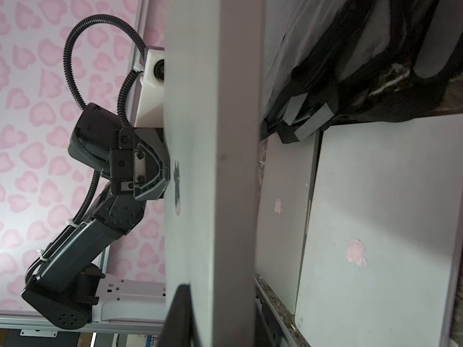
Q1. What lateral correction lines the TCP up with the grey laptop bag at [347, 13]? Use inches. Count right as positive.
A1. +5.7

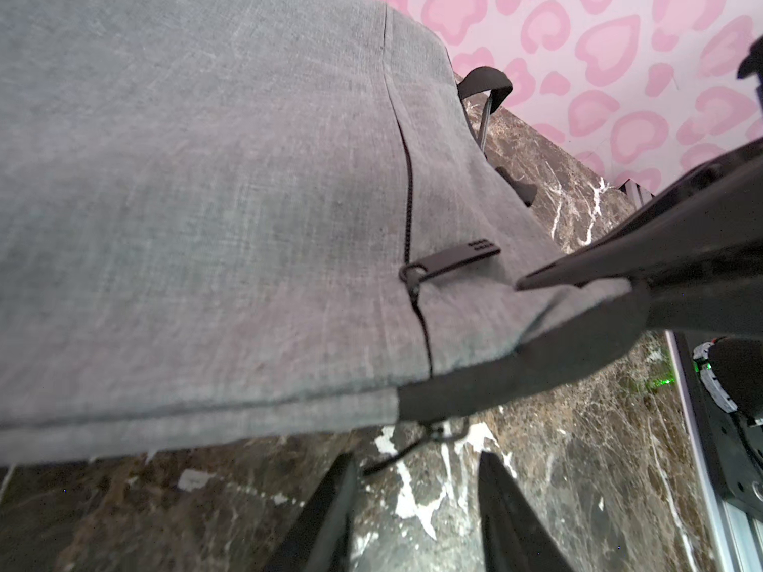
Q2. What lateral correction lines the TCP up with the laptop bag at [179, 212]? Use inches. Use signs: + is right.
A2. -2.4

